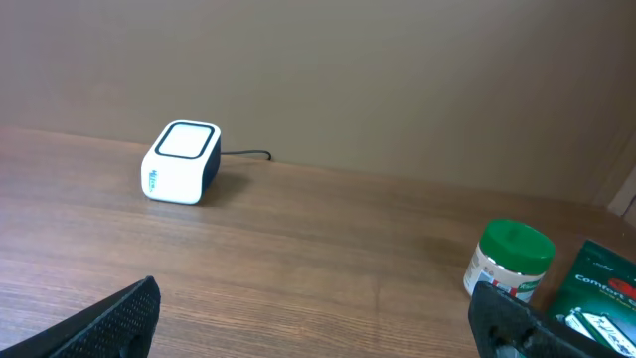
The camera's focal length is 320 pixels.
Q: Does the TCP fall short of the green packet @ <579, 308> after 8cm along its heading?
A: yes
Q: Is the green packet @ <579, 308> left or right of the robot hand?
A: right
